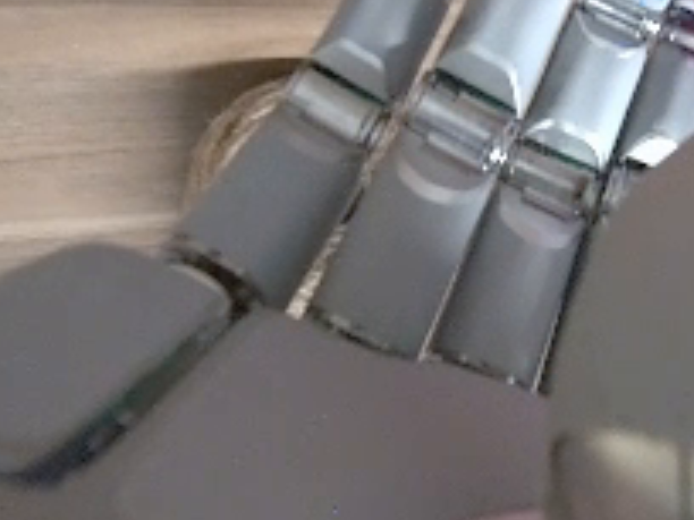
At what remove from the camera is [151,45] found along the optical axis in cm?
20.3

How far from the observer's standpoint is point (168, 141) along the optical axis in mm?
240

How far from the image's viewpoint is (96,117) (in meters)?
0.23

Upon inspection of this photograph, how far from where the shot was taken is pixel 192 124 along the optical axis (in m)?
0.23

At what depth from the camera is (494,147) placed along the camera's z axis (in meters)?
0.11

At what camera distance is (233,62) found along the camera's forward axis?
0.21 metres

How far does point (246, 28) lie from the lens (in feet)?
0.65

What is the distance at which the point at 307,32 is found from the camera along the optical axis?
201mm
